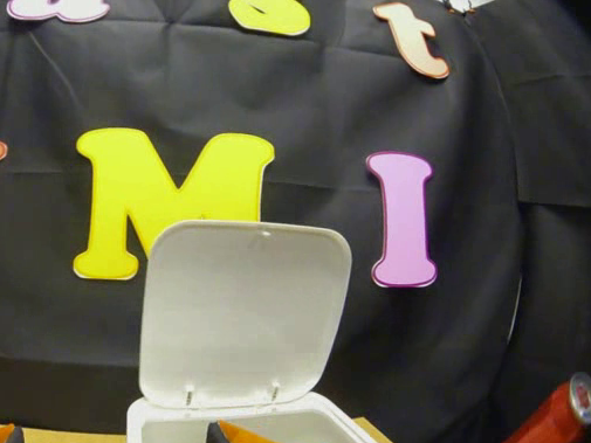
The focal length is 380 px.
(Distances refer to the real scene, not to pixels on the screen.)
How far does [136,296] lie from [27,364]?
22.7cm

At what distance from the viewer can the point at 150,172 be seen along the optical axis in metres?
0.55

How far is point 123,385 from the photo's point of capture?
50.8 cm

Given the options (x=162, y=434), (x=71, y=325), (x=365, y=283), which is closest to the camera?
(x=162, y=434)

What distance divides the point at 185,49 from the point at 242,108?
0.17m

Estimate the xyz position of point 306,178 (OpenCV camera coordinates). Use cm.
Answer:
(2.2, -8.5, 66.8)

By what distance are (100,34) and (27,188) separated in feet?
1.20

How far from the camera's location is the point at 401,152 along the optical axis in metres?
0.72

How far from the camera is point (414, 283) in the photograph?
2.281 feet

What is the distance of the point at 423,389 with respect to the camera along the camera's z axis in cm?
73.4

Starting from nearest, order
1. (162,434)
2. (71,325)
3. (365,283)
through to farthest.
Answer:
(162,434) → (71,325) → (365,283)

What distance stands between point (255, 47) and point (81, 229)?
1.675 feet

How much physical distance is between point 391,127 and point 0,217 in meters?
0.73

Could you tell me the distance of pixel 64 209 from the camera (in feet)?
1.62

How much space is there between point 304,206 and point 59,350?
0.49 m

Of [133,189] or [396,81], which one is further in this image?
[396,81]

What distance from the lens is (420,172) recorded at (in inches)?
28.49

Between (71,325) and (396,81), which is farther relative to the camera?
(396,81)

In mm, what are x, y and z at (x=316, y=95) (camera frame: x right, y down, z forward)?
(62, -271, 700)

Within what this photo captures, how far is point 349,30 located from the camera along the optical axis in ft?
2.49

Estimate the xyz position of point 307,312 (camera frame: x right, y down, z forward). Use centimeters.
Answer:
(1.2, 8.2, 30.0)

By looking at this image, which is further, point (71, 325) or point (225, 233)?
point (71, 325)

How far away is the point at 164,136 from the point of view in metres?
0.57
